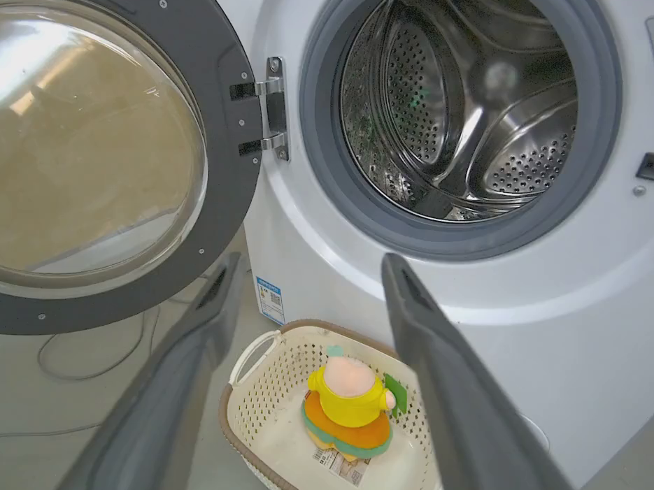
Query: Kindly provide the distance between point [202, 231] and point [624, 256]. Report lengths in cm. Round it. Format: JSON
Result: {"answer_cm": 47}
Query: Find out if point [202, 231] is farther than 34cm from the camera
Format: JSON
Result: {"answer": true}
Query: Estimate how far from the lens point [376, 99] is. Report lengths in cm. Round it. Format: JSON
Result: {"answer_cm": 77}
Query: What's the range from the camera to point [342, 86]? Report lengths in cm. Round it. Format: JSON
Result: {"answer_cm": 46}
